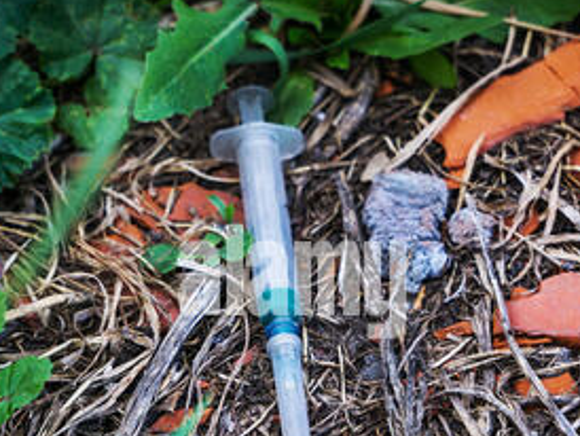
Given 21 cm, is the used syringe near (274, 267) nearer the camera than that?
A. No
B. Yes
A
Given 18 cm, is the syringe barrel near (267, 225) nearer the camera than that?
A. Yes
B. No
B
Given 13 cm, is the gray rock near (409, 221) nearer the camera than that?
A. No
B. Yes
A
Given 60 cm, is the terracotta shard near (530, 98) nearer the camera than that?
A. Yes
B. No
A
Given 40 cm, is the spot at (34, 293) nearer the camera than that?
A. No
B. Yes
B
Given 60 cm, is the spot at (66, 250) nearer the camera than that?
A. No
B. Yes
B
